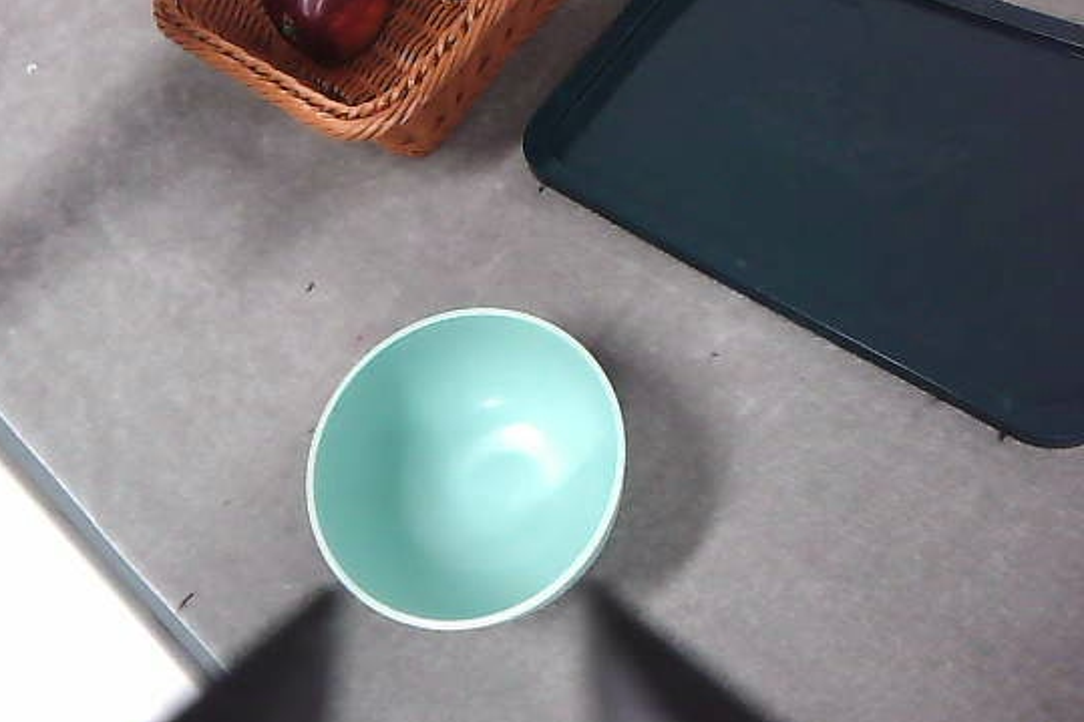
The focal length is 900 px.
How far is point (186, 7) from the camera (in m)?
0.473
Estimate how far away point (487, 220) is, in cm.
42.8
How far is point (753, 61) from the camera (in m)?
0.411
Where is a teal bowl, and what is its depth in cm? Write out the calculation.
Location: (467, 467)
Edge pixels: (307, 484), (623, 455)
Span in pixels = sqrt((623 - 307)**2 + (484 - 455)**2) = 317 px
Actual span ~ 12.4 cm
Distance = focal length * actual span / span in pixels = 900 * 12.4 / 317 = 35.2 cm
